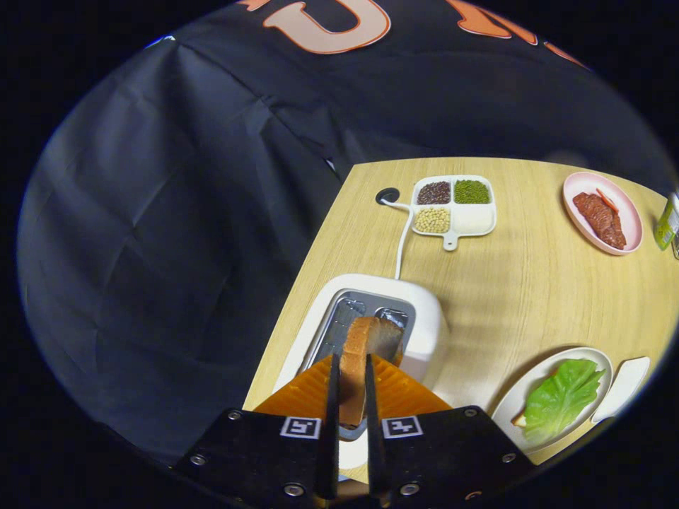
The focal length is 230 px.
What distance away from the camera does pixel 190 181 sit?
1.947ft

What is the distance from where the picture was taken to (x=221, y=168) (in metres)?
0.673

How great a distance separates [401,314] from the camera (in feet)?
0.581

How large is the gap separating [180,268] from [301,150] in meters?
0.617

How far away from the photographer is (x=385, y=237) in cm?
45.0

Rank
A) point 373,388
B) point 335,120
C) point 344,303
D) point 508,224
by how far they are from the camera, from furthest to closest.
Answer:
point 335,120 > point 508,224 > point 344,303 > point 373,388

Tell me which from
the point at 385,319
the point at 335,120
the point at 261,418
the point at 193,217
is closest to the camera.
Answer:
the point at 261,418

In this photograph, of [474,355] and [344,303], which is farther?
[474,355]

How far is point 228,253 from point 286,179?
366mm

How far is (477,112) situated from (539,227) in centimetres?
37.6

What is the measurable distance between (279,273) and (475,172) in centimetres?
76.6

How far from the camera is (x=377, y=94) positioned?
50.2 cm

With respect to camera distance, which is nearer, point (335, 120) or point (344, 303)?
point (344, 303)

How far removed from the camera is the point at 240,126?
636mm

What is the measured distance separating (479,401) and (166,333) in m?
0.802

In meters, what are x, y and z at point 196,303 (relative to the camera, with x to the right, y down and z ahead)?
(-0.462, 0.174, 0.628)

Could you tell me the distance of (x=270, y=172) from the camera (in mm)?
749

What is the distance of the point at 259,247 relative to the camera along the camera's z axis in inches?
32.45

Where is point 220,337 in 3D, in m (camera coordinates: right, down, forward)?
(-0.418, 0.323, 0.681)

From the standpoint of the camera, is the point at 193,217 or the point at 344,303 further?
the point at 193,217

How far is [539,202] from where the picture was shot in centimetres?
30.4

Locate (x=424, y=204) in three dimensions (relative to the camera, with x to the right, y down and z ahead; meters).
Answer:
(0.167, -0.115, 0.428)

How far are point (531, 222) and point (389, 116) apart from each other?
20.93 inches
